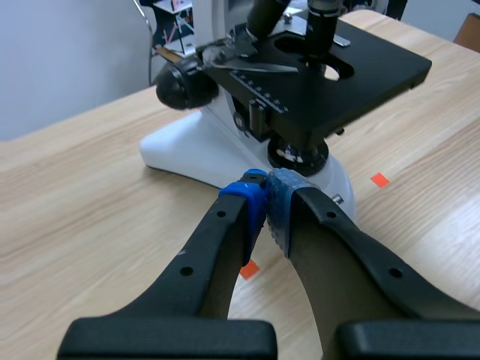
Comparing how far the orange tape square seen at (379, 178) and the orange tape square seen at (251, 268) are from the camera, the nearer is the orange tape square seen at (251, 268).
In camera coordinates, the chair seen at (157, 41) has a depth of 50.2 inches.
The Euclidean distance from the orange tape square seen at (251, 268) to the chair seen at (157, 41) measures 49.3 inches.
